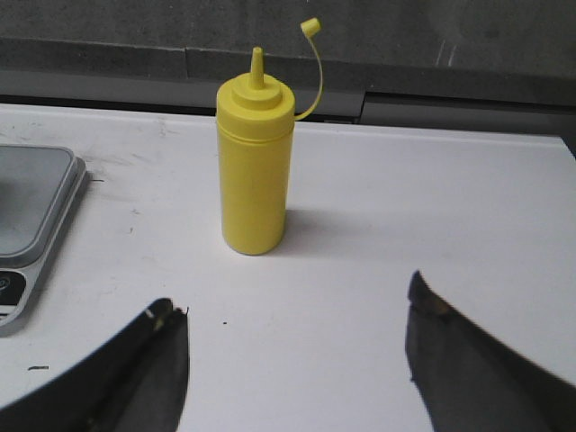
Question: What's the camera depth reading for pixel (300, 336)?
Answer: The z-distance from the camera to pixel (300, 336) is 0.387 meters.

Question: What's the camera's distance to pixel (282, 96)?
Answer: The distance between the camera and pixel (282, 96) comes out to 0.340 meters.

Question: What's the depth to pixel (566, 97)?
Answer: Along the camera's viewing axis, pixel (566, 97) is 0.563 meters out.

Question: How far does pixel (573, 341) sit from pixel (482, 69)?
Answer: As the crow flies, pixel (482, 69) to pixel (573, 341) is 0.321 meters.

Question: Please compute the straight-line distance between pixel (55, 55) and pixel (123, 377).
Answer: Measured point to point, pixel (55, 55) and pixel (123, 377) are 0.546 meters apart.

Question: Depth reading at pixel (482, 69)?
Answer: The image puts pixel (482, 69) at a depth of 0.543 meters.

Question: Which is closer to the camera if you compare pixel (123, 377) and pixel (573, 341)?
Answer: Of pixel (573, 341) and pixel (123, 377), the one nearer the lens is pixel (123, 377).

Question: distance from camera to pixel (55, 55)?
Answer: The range from the camera to pixel (55, 55) is 0.523 meters.

